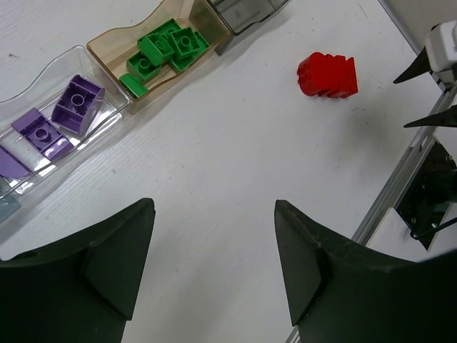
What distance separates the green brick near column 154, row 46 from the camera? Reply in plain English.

Close to 34.1cm.

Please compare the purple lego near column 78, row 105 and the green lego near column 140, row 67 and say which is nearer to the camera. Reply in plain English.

The purple lego is nearer the lens.

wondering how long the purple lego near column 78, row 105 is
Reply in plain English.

Somewhere around 6.1cm.

